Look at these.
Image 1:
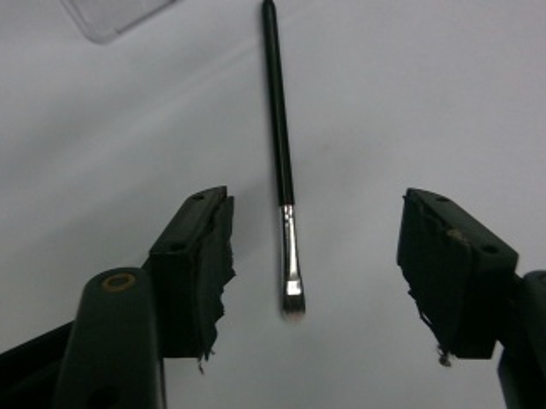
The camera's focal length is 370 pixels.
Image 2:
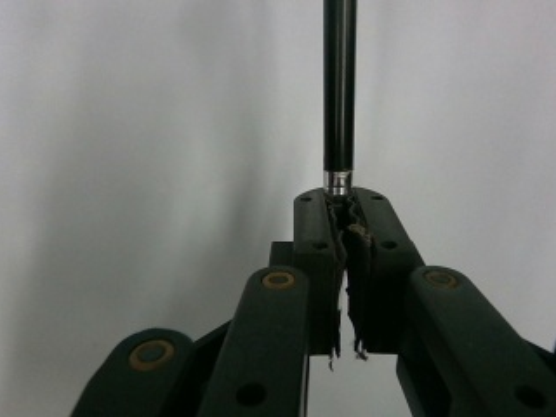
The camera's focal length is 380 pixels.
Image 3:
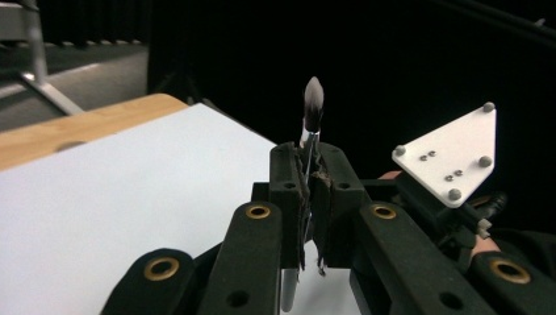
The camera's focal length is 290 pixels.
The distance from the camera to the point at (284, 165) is 95 mm.
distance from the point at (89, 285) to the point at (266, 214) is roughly 267 mm
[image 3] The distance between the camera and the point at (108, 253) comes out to 283 mm.
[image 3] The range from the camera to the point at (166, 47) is 1378 mm.
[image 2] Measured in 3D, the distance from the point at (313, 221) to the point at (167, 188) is 81 mm.
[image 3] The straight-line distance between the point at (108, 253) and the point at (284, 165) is 272 mm.
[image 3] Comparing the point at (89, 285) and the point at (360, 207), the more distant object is the point at (89, 285).
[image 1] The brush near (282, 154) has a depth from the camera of 175 mm.
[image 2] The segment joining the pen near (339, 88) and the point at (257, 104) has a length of 74 mm.
